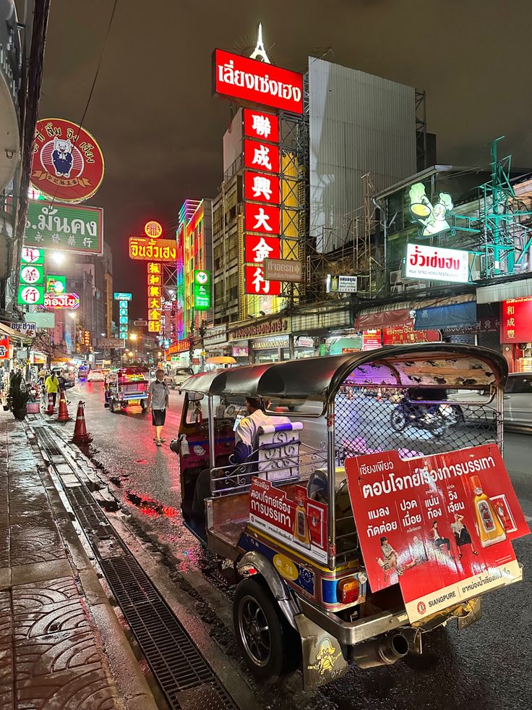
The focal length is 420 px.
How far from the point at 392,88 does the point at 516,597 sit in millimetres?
33836

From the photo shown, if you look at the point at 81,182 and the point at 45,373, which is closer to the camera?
the point at 81,182

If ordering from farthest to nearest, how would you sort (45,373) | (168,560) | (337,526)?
(45,373)
(168,560)
(337,526)

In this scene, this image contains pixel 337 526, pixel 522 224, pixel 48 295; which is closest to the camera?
pixel 337 526

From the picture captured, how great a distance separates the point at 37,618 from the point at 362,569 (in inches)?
115

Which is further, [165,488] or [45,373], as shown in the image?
[45,373]

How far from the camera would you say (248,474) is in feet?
15.2

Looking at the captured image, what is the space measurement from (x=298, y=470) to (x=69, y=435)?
1168 centimetres

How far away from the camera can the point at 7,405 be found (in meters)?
20.6

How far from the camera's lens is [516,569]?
10.0ft

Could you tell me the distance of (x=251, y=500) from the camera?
351 centimetres

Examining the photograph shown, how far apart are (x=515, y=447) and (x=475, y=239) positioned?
30.3 feet

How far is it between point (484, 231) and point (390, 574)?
15905mm

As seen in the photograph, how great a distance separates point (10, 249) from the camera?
30.8 feet

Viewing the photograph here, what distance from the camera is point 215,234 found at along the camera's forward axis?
5416 cm

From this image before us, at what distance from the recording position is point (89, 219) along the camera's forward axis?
11.7 m

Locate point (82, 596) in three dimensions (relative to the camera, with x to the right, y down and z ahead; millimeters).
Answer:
(-1770, 2317, 4043)

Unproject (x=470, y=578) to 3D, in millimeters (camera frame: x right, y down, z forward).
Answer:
(1379, 1508, 2836)

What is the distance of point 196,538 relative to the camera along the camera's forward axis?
5734mm

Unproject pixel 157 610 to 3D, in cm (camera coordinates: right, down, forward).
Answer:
(-105, 248, 409)

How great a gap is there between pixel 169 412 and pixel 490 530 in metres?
18.6

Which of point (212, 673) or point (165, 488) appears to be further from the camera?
point (165, 488)

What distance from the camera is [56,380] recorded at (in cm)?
2330
